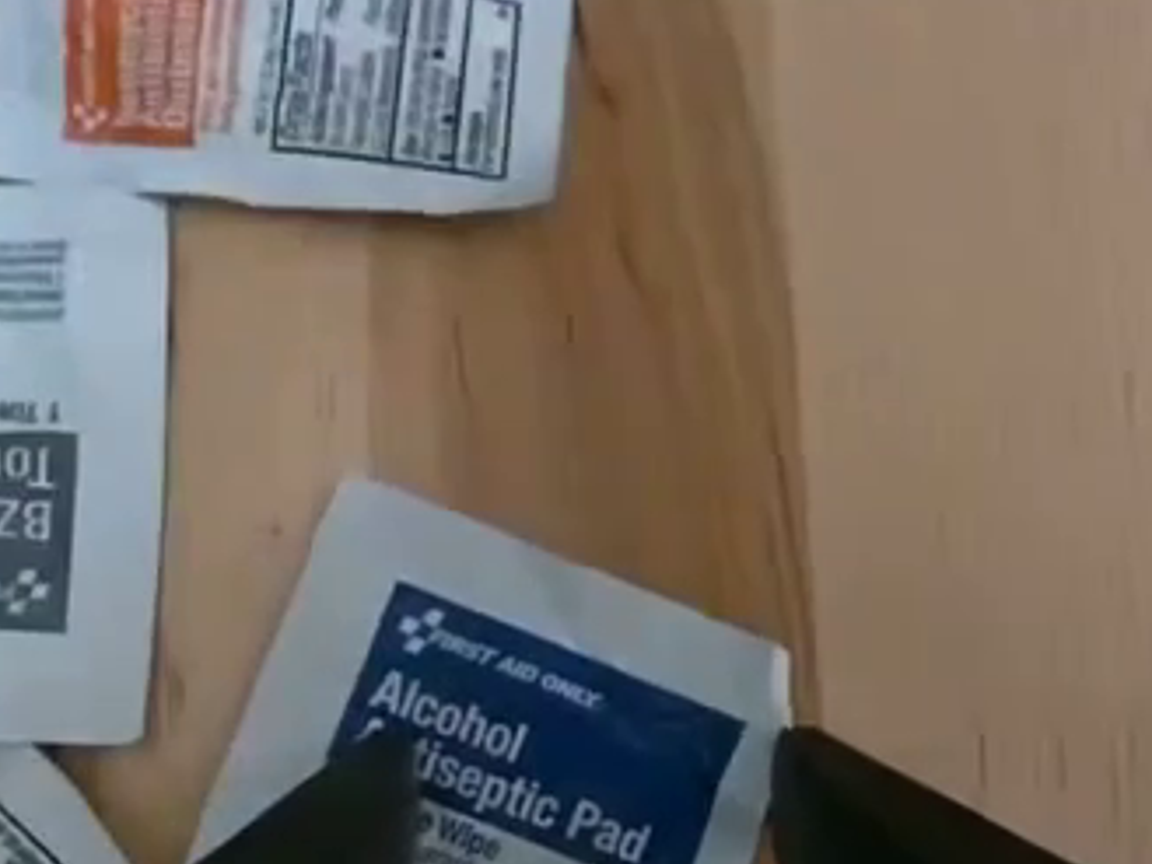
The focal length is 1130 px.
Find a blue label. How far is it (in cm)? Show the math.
Pixel: (568, 753)
Edges: (360, 670), (711, 810)
Size in pixels = √((711 − 360)² + (810 − 670)²) = 378 px
True size ≈ 3.7 cm
Depth = focal length × true size ÷ size in pixels = 1130 × 3.7 ÷ 378 = 11.1 cm
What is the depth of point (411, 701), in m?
0.111
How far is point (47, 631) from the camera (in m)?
0.112
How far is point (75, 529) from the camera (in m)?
0.112
